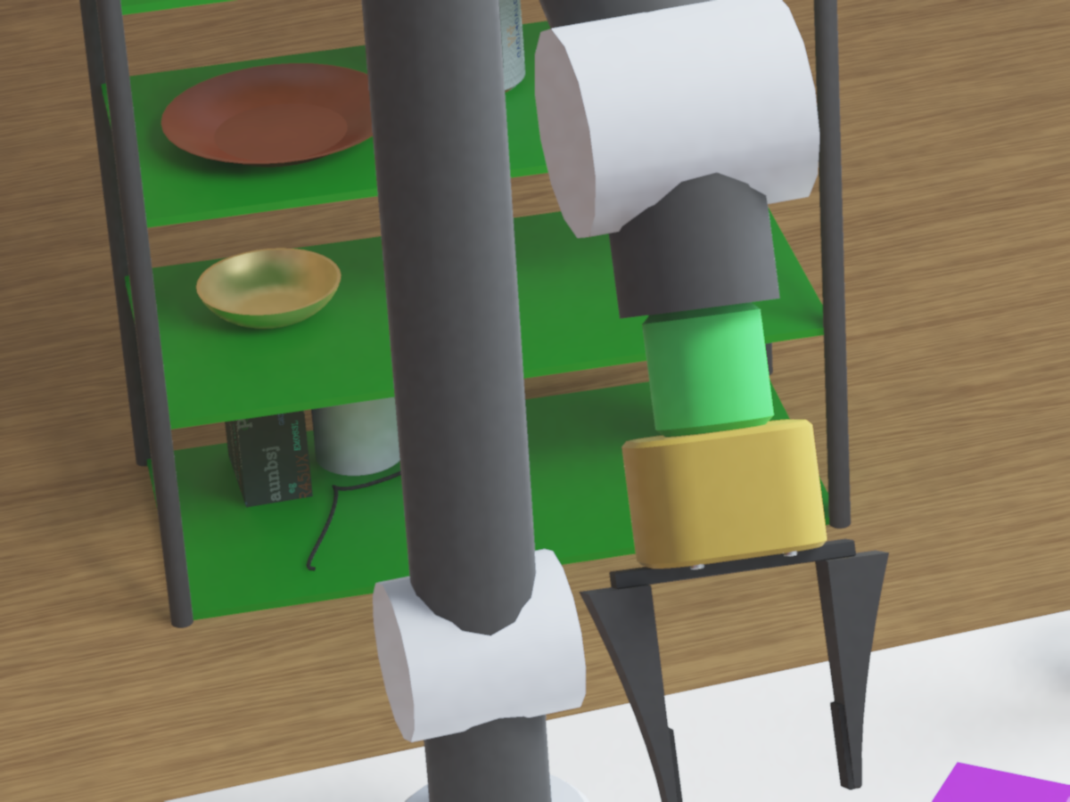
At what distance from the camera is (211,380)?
3556 mm

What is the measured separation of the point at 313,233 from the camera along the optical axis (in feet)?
13.892

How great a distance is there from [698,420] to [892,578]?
2.137 meters

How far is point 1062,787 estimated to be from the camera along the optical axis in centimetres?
194.9

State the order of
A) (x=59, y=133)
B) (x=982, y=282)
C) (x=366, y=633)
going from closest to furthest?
(x=366, y=633), (x=982, y=282), (x=59, y=133)

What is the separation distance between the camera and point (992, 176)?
425.6 centimetres

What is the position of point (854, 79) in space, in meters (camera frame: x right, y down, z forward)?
(0.346, -0.348, 4.483)

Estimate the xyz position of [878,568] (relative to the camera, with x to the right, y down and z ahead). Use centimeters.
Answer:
(12.3, 6.0, 148.4)

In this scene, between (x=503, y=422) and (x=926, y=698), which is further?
(x=926, y=698)

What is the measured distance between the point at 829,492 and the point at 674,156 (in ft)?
7.276

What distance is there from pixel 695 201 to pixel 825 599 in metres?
0.154

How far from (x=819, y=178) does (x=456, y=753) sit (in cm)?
161.8

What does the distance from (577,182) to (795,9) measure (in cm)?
322.0

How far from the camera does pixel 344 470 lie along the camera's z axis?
3780mm

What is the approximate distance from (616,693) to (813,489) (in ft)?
6.538

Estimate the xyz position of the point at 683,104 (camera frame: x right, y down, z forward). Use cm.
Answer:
(5.2, -10.3, 144.5)

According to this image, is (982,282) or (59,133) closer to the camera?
(982,282)

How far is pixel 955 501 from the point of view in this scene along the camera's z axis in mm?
3691

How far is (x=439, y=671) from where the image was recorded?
1906 millimetres

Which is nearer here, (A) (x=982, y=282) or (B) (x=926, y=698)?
(B) (x=926, y=698)

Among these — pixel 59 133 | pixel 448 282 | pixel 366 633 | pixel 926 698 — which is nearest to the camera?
pixel 448 282

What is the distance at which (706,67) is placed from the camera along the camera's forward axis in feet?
4.755

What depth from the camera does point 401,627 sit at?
6.256 ft
